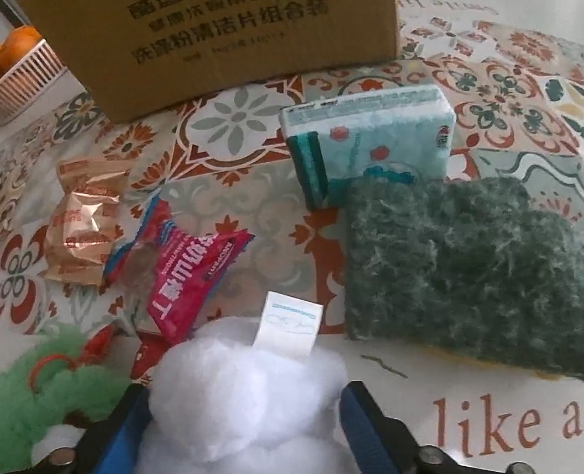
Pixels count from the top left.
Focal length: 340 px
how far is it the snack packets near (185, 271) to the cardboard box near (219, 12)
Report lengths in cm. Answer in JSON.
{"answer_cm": 16.9}

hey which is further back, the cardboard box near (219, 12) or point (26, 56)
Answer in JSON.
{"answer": "point (26, 56)"}

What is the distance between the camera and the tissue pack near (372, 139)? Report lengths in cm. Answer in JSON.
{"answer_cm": 13.1}

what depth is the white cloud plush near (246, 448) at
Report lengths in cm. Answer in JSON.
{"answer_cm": 7.9}

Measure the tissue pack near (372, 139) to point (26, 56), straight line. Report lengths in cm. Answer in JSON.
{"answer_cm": 51.1}

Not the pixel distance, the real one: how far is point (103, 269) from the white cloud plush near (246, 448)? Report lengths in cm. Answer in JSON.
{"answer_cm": 13.6}

